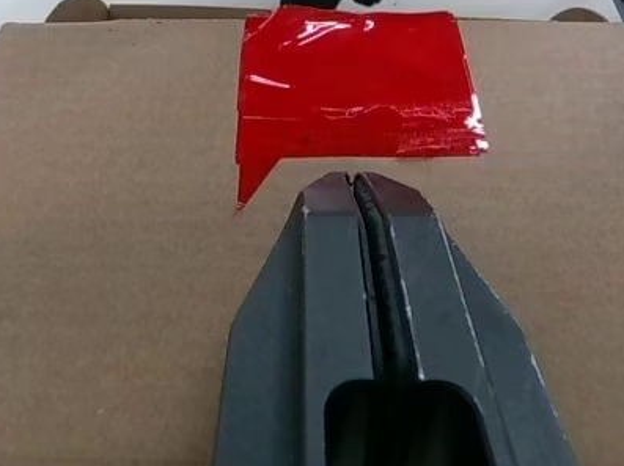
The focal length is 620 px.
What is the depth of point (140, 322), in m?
0.09
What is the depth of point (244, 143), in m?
0.12
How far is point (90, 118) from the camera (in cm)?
12.0
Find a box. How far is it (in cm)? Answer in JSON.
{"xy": [33, 374], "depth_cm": 8.9}
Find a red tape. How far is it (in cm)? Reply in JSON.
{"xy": [334, 83], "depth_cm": 12.3}
